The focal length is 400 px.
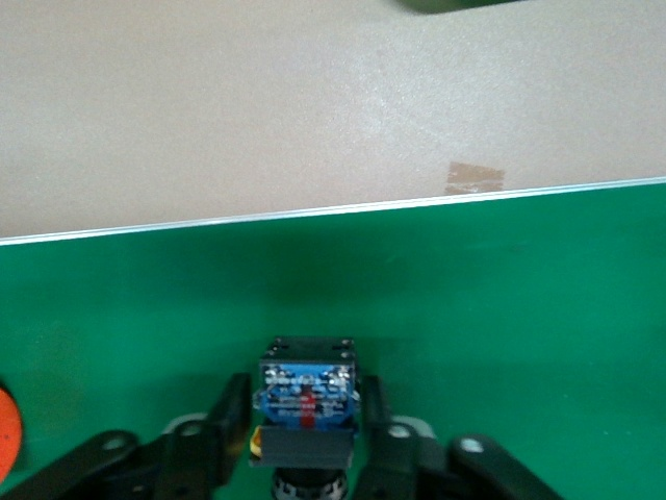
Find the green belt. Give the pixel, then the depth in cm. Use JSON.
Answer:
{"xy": [500, 313], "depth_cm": 15.4}

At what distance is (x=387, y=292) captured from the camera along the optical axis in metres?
0.155

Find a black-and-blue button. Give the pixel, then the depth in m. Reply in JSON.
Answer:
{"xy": [305, 398], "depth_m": 0.137}

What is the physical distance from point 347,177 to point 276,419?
128 millimetres

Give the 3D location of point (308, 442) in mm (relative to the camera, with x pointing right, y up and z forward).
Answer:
(-9, -64, 135)

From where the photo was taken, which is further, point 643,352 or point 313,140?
point 313,140

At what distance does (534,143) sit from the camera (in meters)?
0.209

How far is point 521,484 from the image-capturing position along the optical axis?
92mm

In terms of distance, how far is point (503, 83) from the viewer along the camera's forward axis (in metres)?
0.205

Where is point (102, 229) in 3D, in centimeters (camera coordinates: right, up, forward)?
(-13.3, 1.3, 22.8)

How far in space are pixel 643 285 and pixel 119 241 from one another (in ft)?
0.659

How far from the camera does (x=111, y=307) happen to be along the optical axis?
161 mm

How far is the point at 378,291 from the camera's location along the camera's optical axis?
155 mm

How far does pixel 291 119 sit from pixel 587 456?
205mm

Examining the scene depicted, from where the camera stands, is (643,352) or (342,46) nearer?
(643,352)

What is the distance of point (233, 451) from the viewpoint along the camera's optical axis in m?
0.137

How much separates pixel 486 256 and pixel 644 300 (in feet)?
0.206

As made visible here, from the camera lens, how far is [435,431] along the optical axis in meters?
0.164

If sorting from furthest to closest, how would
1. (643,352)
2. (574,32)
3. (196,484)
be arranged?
(574,32)
(643,352)
(196,484)
